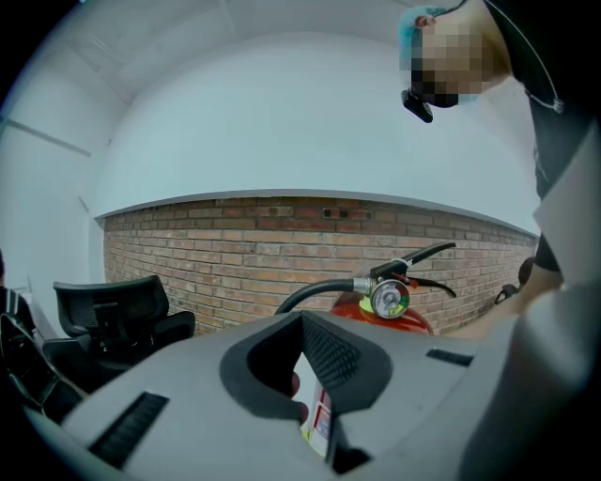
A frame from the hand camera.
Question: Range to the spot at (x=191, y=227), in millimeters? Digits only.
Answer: 677

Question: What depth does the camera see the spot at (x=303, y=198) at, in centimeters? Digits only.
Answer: 63.8

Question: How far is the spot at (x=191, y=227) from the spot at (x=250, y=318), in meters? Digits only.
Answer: 0.585

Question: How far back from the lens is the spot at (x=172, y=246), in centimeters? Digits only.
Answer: 68.5

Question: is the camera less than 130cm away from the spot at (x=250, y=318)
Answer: Yes

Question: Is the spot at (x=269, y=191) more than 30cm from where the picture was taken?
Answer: Yes

